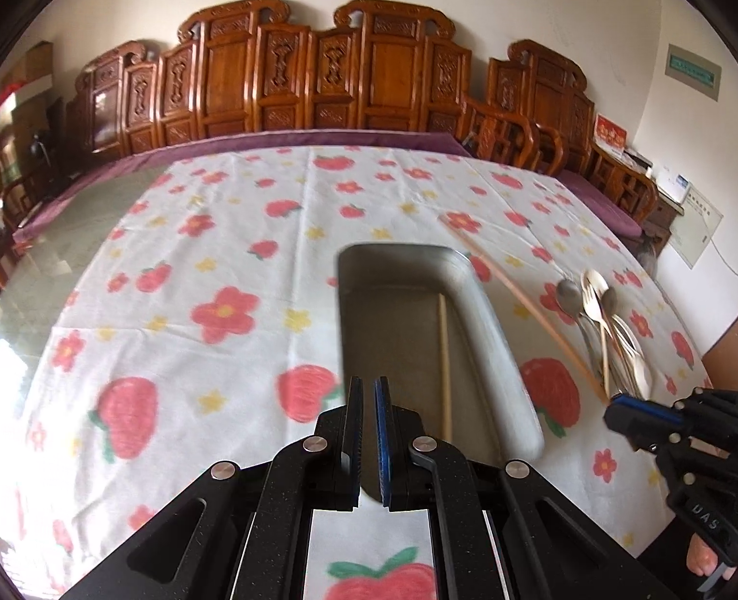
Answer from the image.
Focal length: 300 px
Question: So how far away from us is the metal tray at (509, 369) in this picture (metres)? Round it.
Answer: 0.19 metres

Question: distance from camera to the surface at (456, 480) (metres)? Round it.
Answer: 0.06 metres

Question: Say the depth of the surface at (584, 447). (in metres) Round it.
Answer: 0.19 metres

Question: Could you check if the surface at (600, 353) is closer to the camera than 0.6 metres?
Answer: yes

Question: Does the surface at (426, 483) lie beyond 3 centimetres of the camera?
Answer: yes

